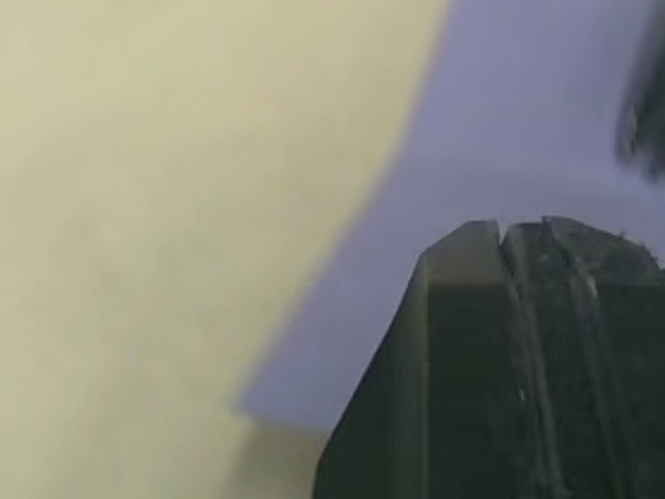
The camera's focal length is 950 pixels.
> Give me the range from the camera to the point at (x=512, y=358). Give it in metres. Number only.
0.065
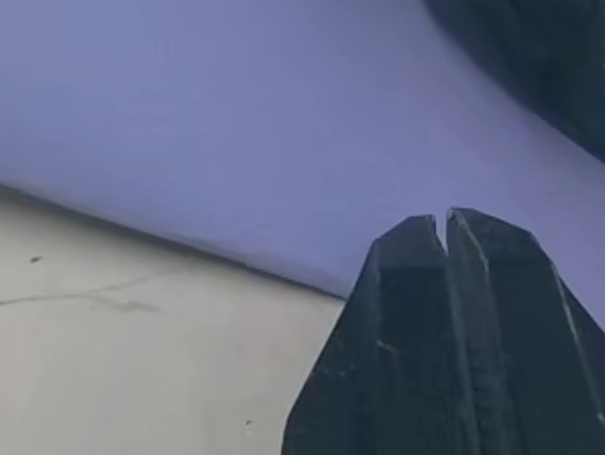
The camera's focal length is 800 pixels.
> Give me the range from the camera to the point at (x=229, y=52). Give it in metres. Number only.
0.110
